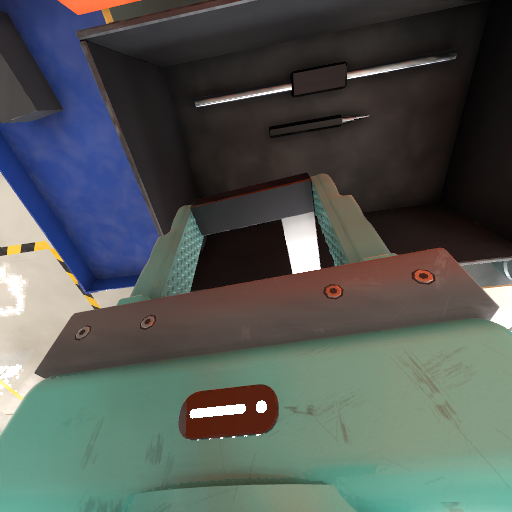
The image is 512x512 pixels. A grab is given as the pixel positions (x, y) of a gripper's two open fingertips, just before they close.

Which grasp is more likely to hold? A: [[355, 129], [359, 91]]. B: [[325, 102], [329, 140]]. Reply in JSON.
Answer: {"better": "B", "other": "off_balance"}

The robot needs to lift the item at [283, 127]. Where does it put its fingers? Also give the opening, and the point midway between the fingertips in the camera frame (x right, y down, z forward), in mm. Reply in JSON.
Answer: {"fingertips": [[317, 105], [318, 141]], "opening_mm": 36, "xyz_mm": [70, -148, 272]}

